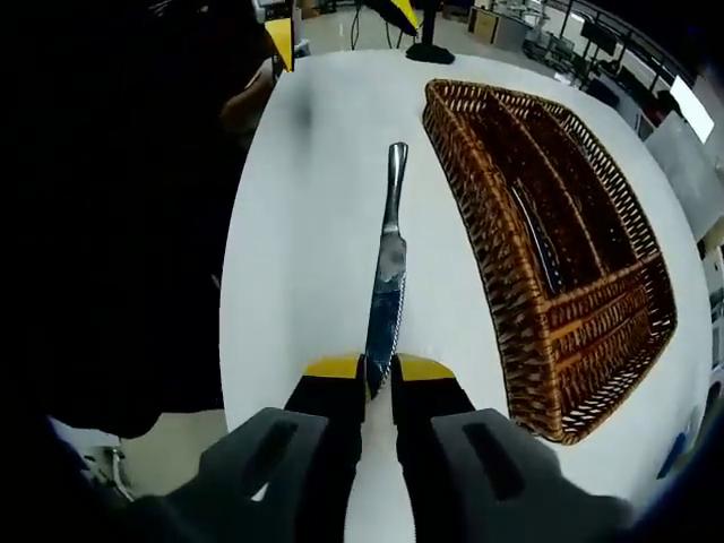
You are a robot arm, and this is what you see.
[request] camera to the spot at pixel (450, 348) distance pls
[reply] about 5.7 in
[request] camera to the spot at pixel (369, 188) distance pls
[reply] about 8.1 in
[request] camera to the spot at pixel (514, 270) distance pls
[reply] about 5.0 in
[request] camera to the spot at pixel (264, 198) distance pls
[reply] about 8.0 in
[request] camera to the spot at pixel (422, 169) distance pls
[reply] about 8.5 in
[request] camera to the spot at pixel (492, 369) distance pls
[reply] about 5.4 in
